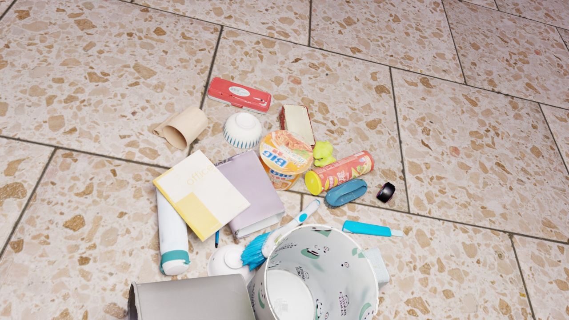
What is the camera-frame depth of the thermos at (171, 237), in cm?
98.1
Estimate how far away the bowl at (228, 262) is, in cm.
96.5
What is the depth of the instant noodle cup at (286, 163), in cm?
114.1
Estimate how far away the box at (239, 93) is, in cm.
130.7
